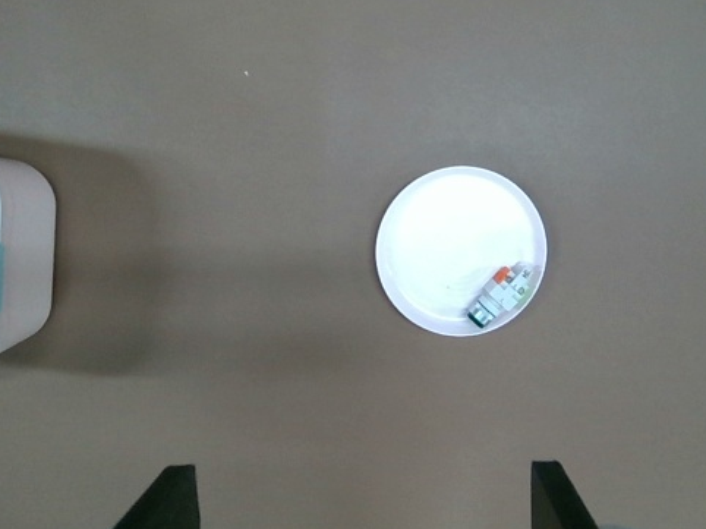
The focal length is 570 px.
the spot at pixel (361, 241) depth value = 24.7 inches
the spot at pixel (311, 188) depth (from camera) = 24.6 inches
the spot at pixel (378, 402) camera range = 25.6 inches
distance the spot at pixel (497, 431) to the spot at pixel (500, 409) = 1.1 inches
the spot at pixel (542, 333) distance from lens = 24.6 inches
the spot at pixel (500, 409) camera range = 25.2 inches
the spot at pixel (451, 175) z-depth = 23.7 inches
